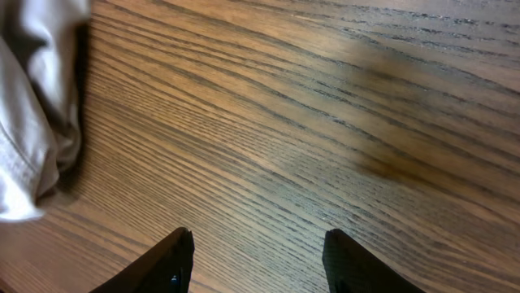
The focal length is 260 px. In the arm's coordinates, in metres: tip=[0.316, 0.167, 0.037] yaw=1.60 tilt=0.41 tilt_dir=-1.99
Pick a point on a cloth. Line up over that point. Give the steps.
Cloth: at (41, 137)
Spot straight below the gripper: (290, 192)
Error right in the picture ≈ -0.151 m
Error up in the picture ≈ 0.021 m
Picture right, in the arm's axes = (cos(yaw), sin(yaw)) = (cos(1.60), sin(1.60)) = (-0.029, 1.000)
Picture up, in the arm's axes = (-sin(yaw), cos(yaw)) = (-1.000, -0.029)
Move = error right * picture right + error up * picture up = -0.151 * (-0.029, 1.000) + 0.021 * (-1.000, -0.029) = (-0.017, -0.152) m
Target = tip + move = (0.316, 0.167) + (-0.017, -0.152) = (0.299, 0.015) m
Length of the move = sqrt((-0.017)^2 + (-0.152)^2) = 0.153 m
Lined up to begin with (within 0.02 m)? 0.153 >= 0.02, so no
